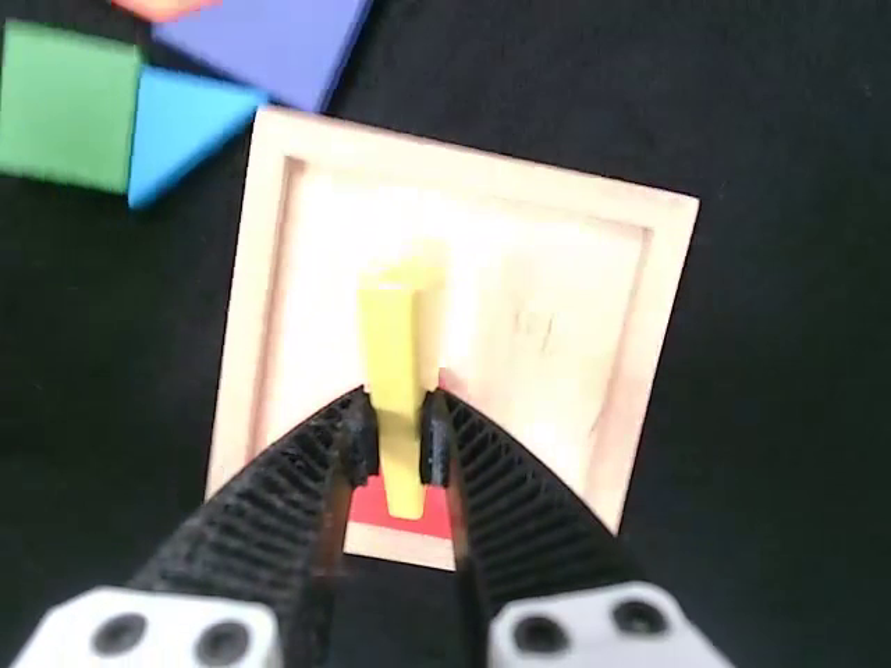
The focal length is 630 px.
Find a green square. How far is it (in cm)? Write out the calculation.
Position in the image: (70, 84)
Edges: (57, 181), (74, 32)
Size in the image = sqrt((74 - 57)**2 + (181 - 32)**2) = 150 px
Actual size ~ 4.1 cm
Depth = focal length * actual size / size in the image = 630 * 4.1 / 150 = 17.2 cm
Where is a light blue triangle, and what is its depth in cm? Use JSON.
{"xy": [190, 114], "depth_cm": 17.2}
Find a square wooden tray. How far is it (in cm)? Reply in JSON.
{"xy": [567, 258], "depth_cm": 18.2}
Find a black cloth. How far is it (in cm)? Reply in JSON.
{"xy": [749, 107], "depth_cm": 17.9}
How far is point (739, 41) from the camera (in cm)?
17.6
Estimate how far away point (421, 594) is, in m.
0.201
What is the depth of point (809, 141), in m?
0.180
